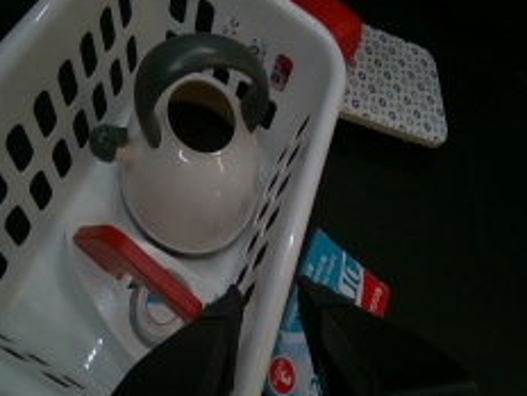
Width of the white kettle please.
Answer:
10.2 centimetres
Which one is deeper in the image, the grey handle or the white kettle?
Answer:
The white kettle
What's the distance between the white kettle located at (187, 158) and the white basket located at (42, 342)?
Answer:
13.8 centimetres
